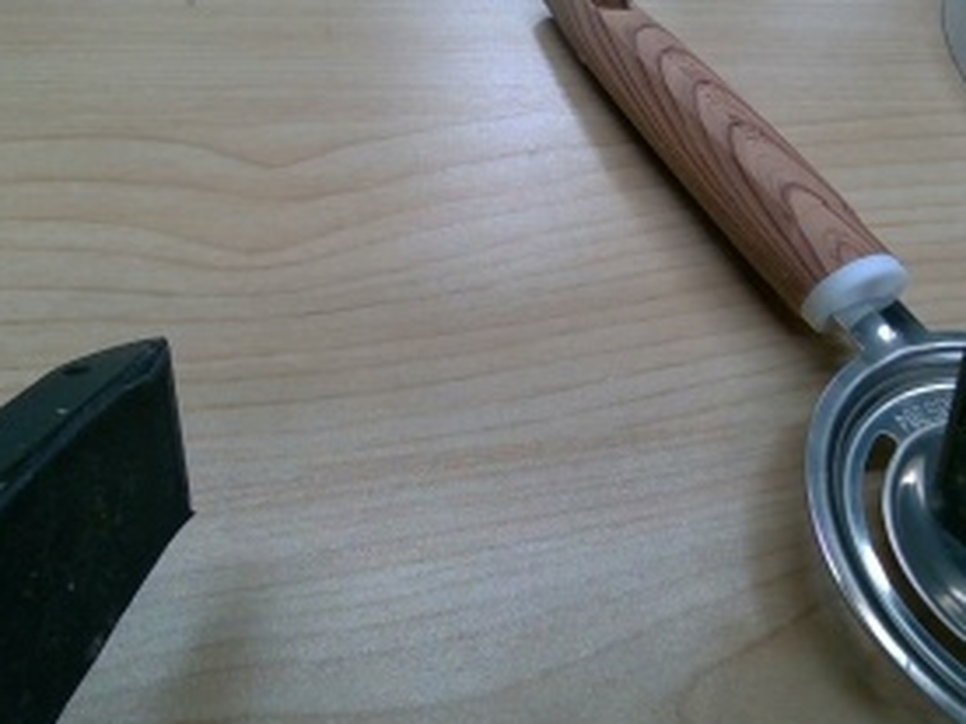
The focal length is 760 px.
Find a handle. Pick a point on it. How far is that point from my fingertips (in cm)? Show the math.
Where the fingertips would meet: at (547, 366), depth ~ 11.2 cm
Handle: at (775, 204), depth ~ 13.9 cm
Ahead = object depth - fingertip depth = 13.9 - 11.2 = 2.7 cm
Right of the fingertips ~ 4.4 cm
Down from the fingertips ~ -2.9 cm
Straight-line distance = sqrt(ahead**2 + right**2 + down**2) = sqrt(2.7**2 + 4.4**2 + (-2.9)**2) = 5.9 cm
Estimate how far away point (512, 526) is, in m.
0.12
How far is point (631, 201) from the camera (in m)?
0.16
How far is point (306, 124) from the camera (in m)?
0.17
